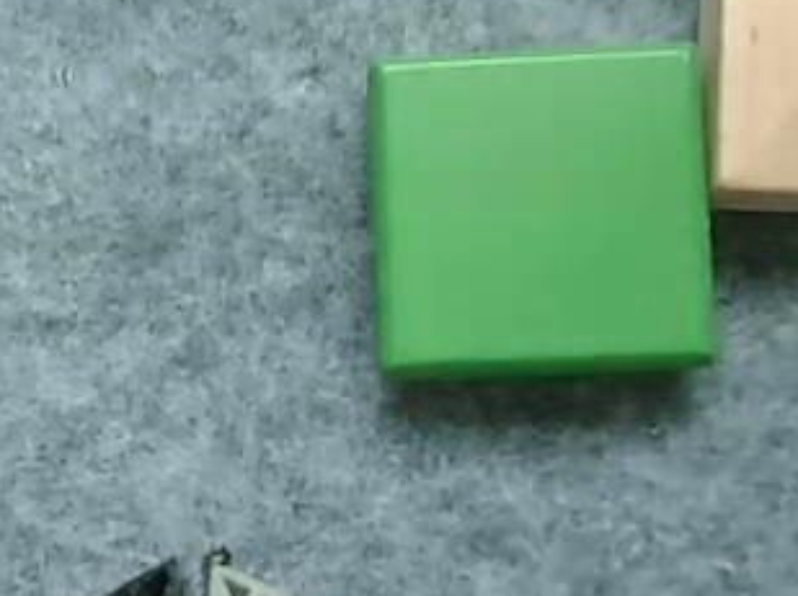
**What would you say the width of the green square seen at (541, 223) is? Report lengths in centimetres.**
3.5 cm

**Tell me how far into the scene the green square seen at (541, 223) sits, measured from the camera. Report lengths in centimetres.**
12.4 cm

